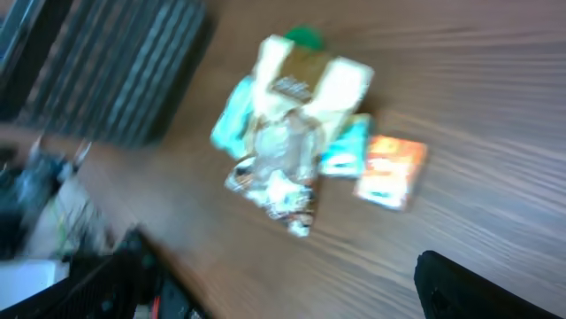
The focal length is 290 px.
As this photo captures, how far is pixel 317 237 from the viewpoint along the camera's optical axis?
363 mm

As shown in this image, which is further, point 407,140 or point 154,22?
point 154,22

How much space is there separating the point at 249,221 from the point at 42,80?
0.38 metres

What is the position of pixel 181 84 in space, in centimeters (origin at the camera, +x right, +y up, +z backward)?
(-20.9, 15.5, -60.5)

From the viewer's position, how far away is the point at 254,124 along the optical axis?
1.390 ft

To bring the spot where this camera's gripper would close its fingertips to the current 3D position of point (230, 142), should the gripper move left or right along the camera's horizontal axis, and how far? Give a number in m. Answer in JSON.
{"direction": "left", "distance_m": 0.080}

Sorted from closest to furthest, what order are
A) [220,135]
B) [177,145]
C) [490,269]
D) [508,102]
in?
[490,269] < [508,102] < [220,135] < [177,145]

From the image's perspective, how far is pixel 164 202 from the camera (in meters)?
0.56

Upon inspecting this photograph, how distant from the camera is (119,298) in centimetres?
8.3

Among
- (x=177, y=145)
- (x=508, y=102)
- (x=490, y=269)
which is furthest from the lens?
(x=177, y=145)

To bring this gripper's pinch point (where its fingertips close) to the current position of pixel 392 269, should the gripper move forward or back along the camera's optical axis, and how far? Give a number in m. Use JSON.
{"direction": "forward", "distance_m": 0.211}

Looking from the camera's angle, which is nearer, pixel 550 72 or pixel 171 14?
pixel 550 72

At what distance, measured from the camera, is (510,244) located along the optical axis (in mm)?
256

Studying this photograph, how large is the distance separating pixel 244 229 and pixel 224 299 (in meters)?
0.10

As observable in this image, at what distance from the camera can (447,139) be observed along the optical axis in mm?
308

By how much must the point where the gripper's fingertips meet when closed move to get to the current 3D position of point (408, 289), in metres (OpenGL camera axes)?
(0.131, -0.099, -0.198)

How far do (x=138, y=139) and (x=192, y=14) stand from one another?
0.27 metres

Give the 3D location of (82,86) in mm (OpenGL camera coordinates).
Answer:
(-330, 120, -474)

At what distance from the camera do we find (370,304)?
1.013 feet

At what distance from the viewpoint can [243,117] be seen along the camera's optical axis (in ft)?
1.50

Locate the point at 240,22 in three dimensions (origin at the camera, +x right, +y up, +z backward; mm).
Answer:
(-80, 275, -580)

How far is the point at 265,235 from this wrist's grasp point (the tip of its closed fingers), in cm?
32.4

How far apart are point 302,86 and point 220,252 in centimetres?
28.3

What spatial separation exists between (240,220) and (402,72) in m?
0.31

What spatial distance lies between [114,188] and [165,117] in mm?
240

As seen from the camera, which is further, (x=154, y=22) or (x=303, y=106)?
(x=154, y=22)

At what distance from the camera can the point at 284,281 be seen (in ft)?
1.23
